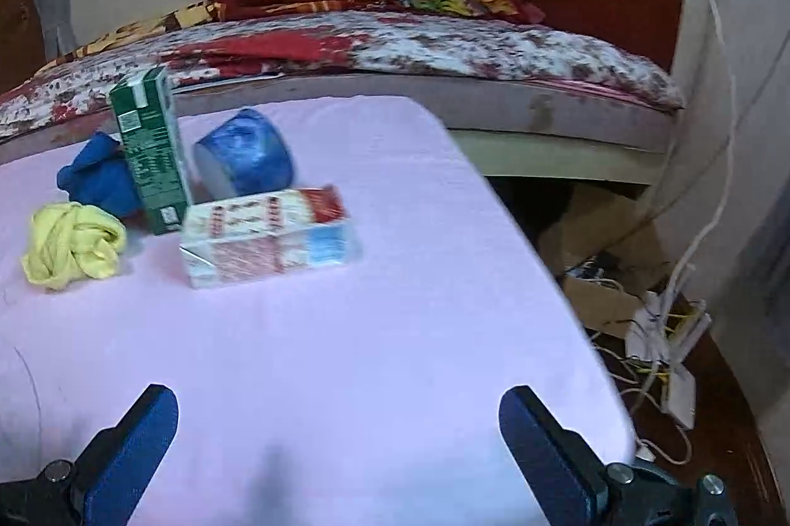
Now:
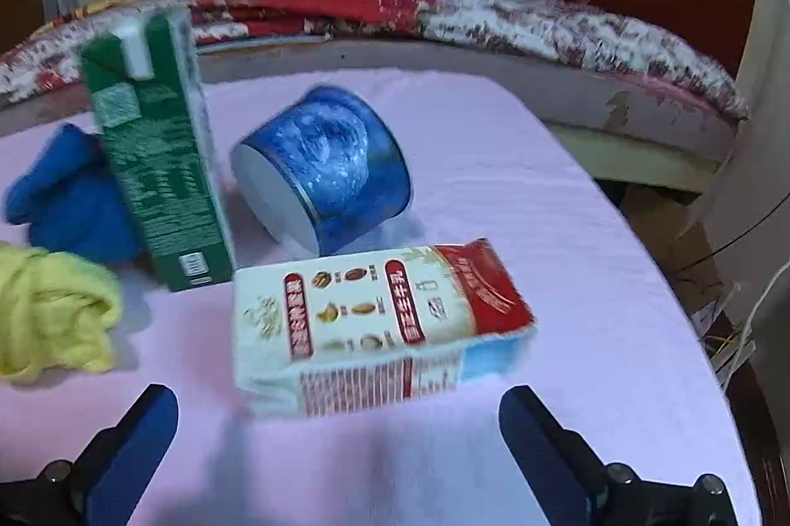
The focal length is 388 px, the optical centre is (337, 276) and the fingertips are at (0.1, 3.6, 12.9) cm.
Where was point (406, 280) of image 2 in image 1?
[278, 206]
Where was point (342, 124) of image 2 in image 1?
[249, 128]
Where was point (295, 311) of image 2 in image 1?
[216, 221]
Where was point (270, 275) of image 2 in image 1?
[206, 208]
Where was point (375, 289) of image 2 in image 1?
[259, 210]
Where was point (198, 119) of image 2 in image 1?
[172, 129]
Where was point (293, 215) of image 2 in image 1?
[221, 179]
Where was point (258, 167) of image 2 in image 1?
[204, 155]
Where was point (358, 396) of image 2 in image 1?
[249, 266]
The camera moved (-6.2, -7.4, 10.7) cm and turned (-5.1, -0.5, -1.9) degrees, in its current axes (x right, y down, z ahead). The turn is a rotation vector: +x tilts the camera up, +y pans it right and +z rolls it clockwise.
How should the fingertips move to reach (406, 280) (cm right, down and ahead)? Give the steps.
Same point in image 1: (278, 206)
Lens distortion: small
Without the rotation = (278, 206) rotated by (5.1, 0.5, 1.9) degrees = (283, 168)
Parallax in x = 283 - 406 = -123 px
Pixels from centre = 283 - 337 = -54 px
Depth = (focal length · move right - pixels from centre · move ahead) / parallax = (388 · (-6.2) - (-54) · 10.7) / (-123) = (-2405.6 - (-577.8)) / (-123) = -1827.8 / (-123) = 14.9 cm
Right of the camera = (x - centre x) · depth / focal length = (406 - 337) · 14.9 / 388 = 2.6 cm
Down from the camera = (y - centre y) · depth / focal length = (280 - 276) · 14.9 / 388 = 0.2 cm
From the fingertips = (right, down, depth) - fingertips = (2.6, 0.2, 14.9) - (0.1, 3.6, 12.9) = (2.5, -3.4, 2.0) cm
Is that point where the fingertips would close? no
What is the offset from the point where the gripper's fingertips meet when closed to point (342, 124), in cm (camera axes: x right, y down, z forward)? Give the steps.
Same point in image 1: (249, 128)
Lens distortion: too large to triangulate
Estimated depth ≈ 15.5 cm
Right of the camera ≈ 0.2 cm
Down from the camera ≈ -6.5 cm
From the fingertips = (right, down, depth) - fingertips = (0.2, -6.5, 15.5) - (0.1, 3.6, 12.9) = (0.1, -10.1, 2.6) cm
Is that point where the fingertips would close? no
